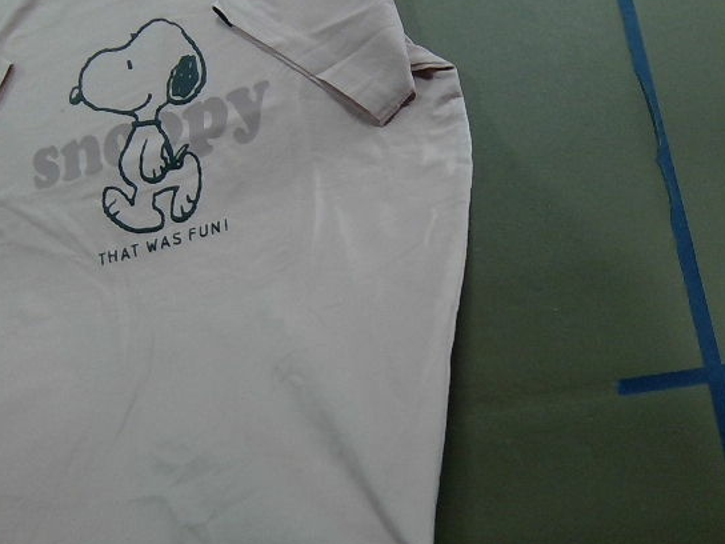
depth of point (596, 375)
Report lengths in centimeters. 39.6 cm
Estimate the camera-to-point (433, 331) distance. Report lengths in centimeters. 41.5 cm
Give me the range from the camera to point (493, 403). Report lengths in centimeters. 40.7 cm
